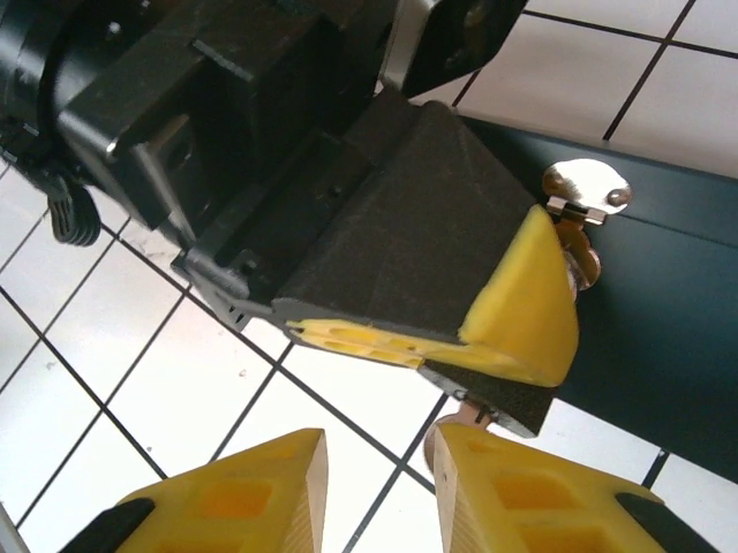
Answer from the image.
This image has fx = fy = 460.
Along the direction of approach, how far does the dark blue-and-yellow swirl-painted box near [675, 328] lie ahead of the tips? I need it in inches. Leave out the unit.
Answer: 1.3
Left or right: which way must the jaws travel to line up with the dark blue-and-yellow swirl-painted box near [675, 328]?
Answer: right
